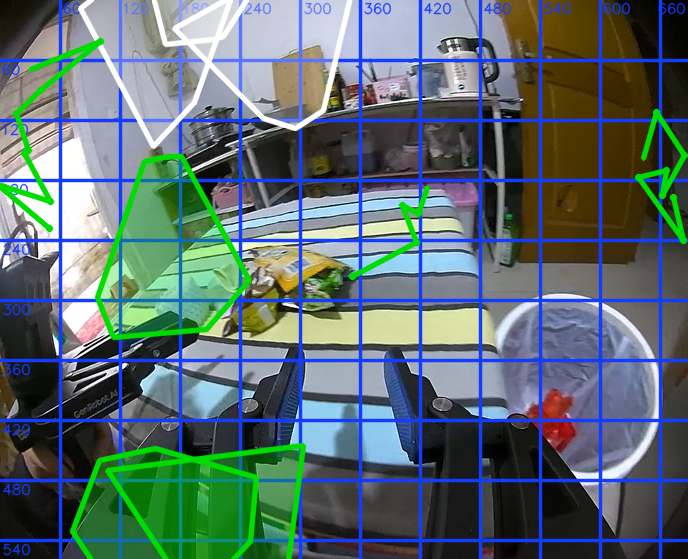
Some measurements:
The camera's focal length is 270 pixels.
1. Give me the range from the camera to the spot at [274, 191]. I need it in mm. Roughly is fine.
1197 mm, roughly.
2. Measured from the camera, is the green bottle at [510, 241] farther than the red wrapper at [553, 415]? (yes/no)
yes
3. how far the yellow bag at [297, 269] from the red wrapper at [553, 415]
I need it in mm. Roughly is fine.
Roughly 408 mm.
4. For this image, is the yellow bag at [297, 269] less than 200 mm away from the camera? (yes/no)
no
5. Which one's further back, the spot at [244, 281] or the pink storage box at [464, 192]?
Farther: the pink storage box at [464, 192]
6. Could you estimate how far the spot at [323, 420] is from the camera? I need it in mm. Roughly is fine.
The spot at [323, 420] sits about 175 mm away.
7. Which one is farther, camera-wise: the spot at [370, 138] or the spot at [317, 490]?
I'd go with the spot at [370, 138].
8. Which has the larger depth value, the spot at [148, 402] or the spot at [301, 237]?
The spot at [301, 237], by depth.
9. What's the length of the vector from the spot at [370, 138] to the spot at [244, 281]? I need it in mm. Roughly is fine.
I get 1097 mm.
